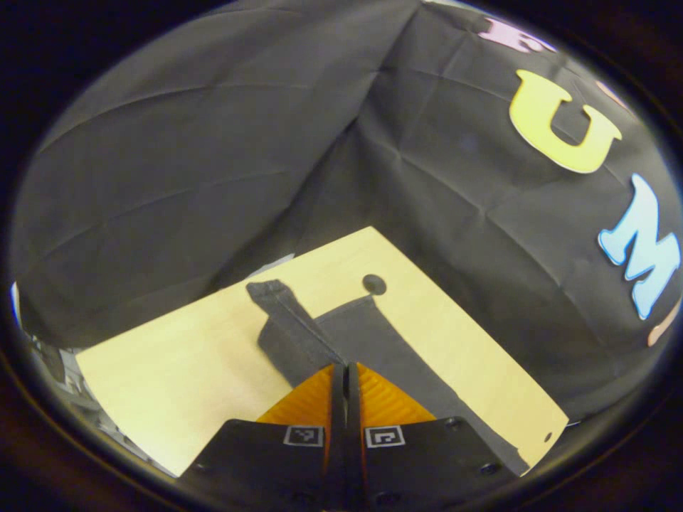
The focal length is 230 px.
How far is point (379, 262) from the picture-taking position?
0.605 meters

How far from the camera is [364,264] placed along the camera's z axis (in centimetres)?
58.5

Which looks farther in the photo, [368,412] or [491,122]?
[491,122]

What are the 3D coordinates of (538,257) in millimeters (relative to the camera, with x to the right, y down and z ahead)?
(551, 1, 462)

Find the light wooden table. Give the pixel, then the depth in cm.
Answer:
(176, 384), 25.4 cm

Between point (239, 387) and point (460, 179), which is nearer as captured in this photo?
point (239, 387)

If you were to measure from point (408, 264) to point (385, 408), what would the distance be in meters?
0.587

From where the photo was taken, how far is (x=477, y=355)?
0.461 metres

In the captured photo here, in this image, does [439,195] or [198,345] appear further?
[439,195]

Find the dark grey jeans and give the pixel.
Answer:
(408, 359)

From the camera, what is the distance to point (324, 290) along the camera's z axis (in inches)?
19.34

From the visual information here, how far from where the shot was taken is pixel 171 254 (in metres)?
0.721

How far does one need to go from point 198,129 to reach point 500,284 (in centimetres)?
105.9

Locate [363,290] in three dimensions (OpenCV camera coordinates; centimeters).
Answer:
(5.0, 9.1, 52.1)

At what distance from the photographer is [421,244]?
29.95 inches

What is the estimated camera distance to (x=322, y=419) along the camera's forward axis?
0.070 meters

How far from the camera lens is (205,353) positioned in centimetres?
31.8

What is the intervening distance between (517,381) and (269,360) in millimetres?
681

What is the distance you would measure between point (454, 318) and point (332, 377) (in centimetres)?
53.5
